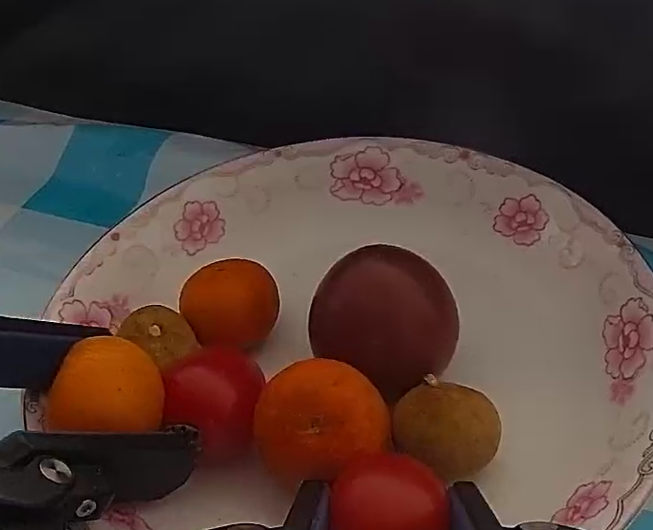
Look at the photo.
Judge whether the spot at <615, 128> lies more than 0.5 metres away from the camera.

No.

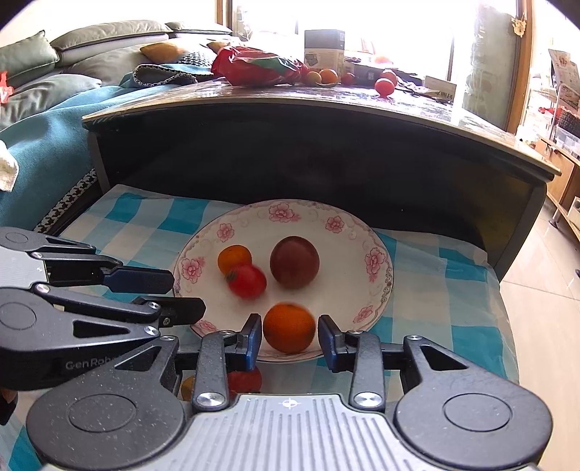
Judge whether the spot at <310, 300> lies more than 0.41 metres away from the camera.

No.

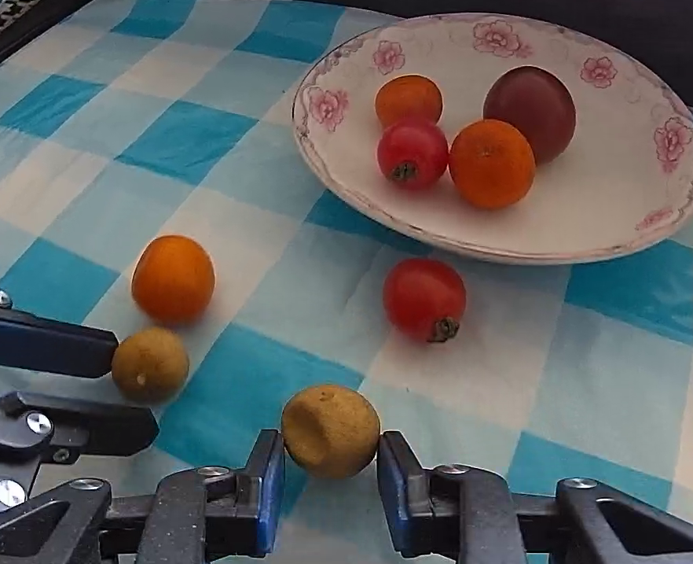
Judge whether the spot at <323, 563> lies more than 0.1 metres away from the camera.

Yes.

